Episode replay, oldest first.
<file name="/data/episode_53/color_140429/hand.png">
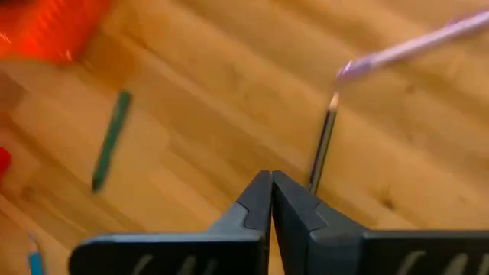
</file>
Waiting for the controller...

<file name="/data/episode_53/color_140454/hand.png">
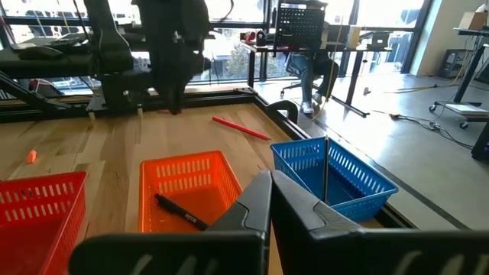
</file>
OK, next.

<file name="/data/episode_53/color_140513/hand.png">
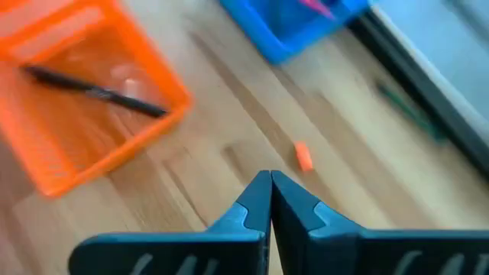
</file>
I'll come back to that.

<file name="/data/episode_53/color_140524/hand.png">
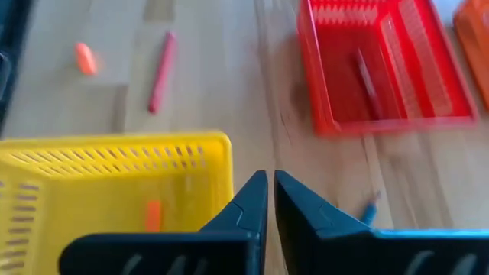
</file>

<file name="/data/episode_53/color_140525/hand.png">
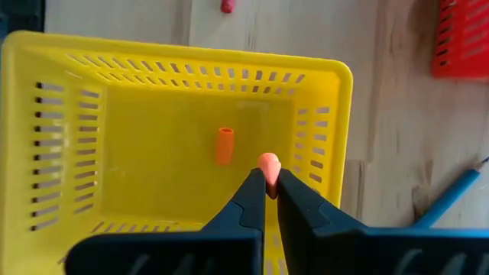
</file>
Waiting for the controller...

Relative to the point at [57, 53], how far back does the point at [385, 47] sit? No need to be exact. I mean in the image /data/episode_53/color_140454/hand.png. Roughly 1797 mm
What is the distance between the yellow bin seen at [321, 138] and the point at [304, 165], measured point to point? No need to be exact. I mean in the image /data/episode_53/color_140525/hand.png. Roughly 25 mm
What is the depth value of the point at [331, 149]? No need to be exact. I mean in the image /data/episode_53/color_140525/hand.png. Roughly 115 mm
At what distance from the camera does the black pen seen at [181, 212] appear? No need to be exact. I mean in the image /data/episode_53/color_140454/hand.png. Roughly 320 mm
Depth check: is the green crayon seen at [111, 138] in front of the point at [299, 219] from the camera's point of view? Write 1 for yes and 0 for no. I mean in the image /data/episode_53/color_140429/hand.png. 0
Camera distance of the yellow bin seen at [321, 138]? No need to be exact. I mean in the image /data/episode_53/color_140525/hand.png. Roughly 125 mm
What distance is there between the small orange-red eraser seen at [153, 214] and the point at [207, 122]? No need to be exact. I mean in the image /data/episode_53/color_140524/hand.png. Roughly 84 mm
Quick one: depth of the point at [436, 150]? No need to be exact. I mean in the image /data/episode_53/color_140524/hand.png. Roughly 226 mm
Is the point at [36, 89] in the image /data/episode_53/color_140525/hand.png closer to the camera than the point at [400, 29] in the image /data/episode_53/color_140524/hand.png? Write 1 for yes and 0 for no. 1
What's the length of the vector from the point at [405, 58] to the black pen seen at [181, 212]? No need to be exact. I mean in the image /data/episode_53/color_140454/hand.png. Roughly 5555 mm
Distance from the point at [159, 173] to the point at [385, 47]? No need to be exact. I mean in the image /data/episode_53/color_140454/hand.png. Roughly 2979 mm
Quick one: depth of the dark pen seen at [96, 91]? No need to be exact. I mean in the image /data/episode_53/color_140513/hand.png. Roughly 216 mm
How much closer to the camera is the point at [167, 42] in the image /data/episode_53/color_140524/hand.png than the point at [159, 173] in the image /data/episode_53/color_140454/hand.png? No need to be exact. 113 mm
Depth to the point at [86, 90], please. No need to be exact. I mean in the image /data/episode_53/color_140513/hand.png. Roughly 218 mm
